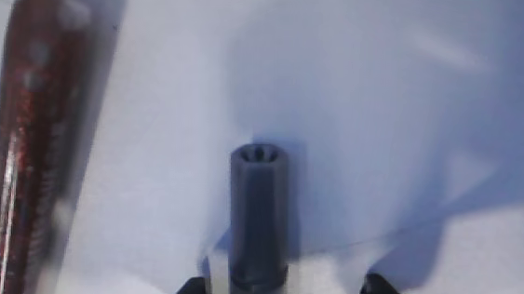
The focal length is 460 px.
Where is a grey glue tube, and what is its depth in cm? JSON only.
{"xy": [258, 260], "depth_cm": 10.1}
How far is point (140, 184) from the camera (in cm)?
10.8
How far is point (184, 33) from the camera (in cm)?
9.0
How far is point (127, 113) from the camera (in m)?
0.100
